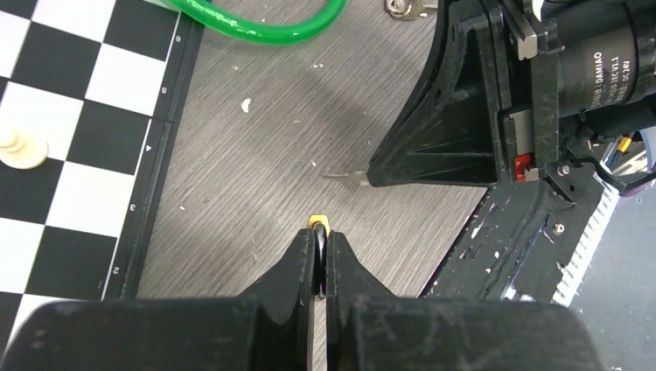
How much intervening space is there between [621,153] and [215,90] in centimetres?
41.5

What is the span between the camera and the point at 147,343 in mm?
32

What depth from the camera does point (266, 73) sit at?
275 mm

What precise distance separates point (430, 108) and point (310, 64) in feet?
0.420

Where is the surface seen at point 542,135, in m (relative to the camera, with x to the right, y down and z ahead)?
(0.100, -0.024, 0.177)

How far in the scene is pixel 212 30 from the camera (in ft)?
0.870

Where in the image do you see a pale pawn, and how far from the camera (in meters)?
(21, 150), 0.189 meters

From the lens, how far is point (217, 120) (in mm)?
257

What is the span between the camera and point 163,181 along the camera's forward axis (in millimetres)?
220

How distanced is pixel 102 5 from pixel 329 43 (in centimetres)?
15.4

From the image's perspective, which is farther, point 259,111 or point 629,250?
point 629,250

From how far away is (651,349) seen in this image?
367 millimetres

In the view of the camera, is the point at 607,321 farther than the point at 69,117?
Yes

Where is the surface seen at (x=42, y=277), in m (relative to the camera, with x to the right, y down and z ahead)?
(-0.147, 0.047, 0.191)

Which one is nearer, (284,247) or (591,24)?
(591,24)

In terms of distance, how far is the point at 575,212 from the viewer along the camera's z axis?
1.178 ft

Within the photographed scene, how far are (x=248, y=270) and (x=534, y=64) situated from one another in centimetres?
19.6

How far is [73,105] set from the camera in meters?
0.209
